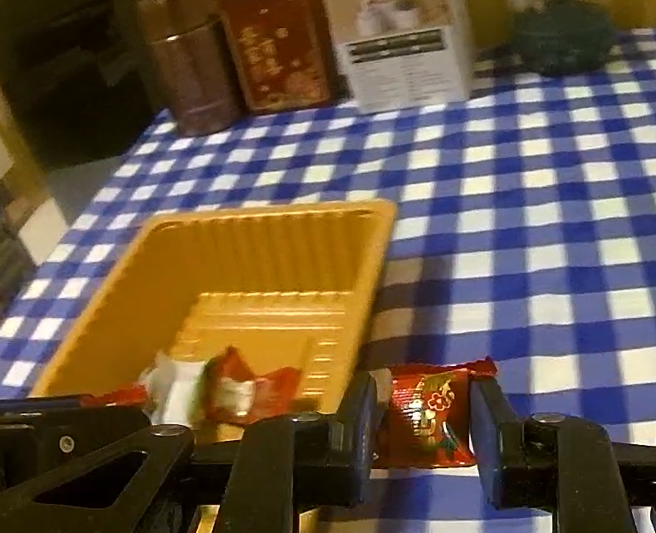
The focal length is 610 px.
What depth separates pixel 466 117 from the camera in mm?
639

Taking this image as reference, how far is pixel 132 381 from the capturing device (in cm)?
44.0

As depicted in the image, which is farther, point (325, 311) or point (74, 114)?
point (74, 114)

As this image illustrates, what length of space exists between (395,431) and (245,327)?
1.152 feet

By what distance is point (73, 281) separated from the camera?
59.4 centimetres

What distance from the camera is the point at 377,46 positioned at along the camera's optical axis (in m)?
0.659

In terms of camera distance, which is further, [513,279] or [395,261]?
[395,261]

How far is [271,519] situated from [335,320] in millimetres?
387

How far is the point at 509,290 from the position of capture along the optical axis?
423 mm

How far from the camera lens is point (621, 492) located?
69 millimetres

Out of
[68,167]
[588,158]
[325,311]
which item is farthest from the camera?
[68,167]

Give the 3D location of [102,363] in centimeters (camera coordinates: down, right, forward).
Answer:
(6.9, -16.3, 42.3)

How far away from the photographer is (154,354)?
1.529 ft

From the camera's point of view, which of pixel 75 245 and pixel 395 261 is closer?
pixel 395 261

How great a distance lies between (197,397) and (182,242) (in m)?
0.152

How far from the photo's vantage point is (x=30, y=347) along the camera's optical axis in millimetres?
527

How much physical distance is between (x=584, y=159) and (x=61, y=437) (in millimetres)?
501

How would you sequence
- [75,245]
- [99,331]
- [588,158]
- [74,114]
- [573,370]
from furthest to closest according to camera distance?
[74,114]
[75,245]
[588,158]
[99,331]
[573,370]

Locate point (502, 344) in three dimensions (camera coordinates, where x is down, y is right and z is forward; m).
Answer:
(0.051, 0.111, 0.386)

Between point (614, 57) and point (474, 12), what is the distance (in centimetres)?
19.1

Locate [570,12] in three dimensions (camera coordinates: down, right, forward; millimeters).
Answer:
(-278, 258, 600)

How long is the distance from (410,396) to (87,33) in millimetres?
982

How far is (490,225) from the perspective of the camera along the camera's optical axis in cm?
48.8
